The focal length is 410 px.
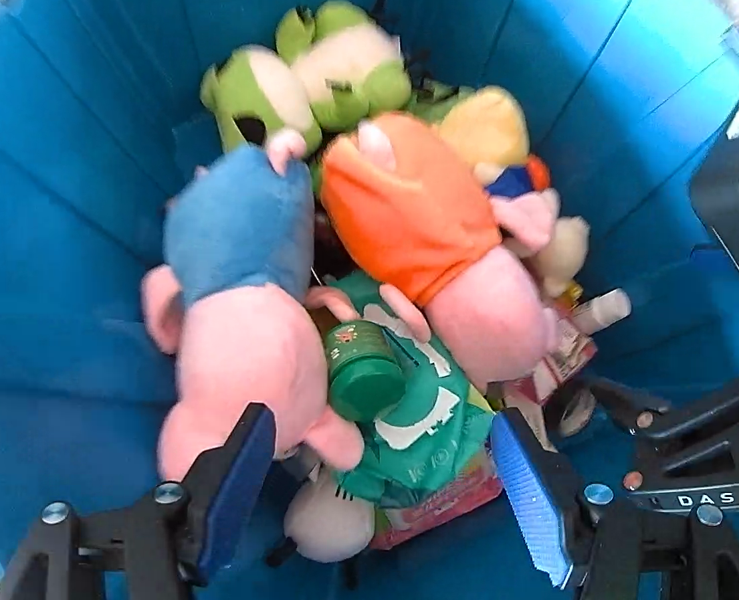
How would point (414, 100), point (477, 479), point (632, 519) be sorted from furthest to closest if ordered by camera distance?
point (414, 100)
point (477, 479)
point (632, 519)

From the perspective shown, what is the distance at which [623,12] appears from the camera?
7.28 inches

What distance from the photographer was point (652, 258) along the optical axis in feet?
0.858

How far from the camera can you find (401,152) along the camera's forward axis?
0.712 ft

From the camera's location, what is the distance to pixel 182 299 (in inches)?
8.22

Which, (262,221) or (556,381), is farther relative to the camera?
(556,381)

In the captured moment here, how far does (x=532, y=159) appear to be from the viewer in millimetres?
314

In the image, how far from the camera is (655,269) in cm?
26.2

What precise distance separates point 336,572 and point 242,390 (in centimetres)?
19.5

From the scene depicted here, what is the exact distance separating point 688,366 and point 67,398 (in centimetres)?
39.9

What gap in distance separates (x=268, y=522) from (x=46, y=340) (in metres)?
0.190

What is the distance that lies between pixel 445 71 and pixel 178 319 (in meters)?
0.374

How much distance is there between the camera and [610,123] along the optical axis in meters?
0.247

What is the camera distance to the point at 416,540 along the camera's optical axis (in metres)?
0.303

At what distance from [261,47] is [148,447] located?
397 mm

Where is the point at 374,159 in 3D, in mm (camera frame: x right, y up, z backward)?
(3, 76, -214)

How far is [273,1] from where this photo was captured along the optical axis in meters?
0.322

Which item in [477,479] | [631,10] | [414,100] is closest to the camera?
[631,10]

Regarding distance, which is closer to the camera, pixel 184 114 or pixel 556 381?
pixel 556 381

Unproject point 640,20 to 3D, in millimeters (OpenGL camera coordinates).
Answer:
(174, 183, -176)

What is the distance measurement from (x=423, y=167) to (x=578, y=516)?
19.2cm

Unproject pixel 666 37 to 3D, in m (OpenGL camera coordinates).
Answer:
(0.183, 0.165, -0.166)

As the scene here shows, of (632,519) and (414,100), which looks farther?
(414,100)
